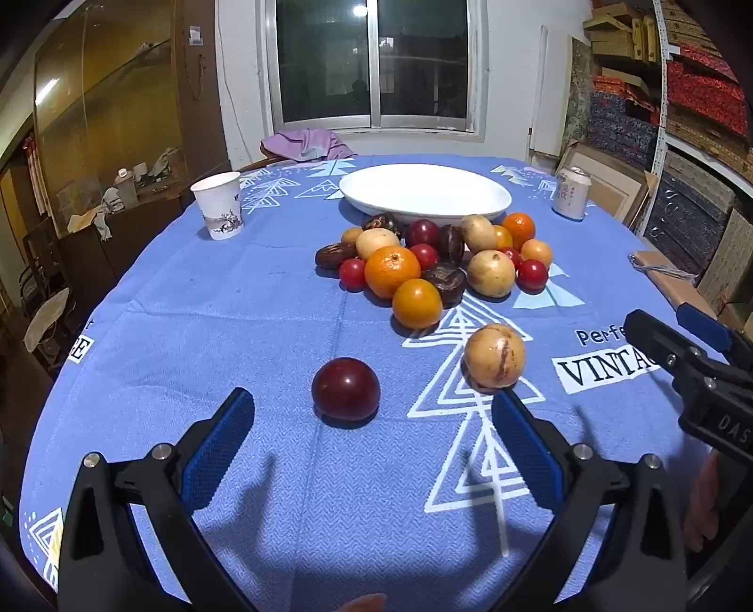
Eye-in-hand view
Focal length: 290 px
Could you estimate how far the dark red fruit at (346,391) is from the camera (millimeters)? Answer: 150mm.
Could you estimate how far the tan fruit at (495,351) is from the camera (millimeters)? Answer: 165mm.
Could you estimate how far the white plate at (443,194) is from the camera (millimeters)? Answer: 442mm.
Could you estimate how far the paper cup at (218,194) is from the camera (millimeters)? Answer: 317mm.
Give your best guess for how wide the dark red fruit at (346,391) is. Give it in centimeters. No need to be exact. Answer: 4cm.
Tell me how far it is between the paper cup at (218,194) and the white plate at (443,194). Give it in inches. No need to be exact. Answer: 13in.
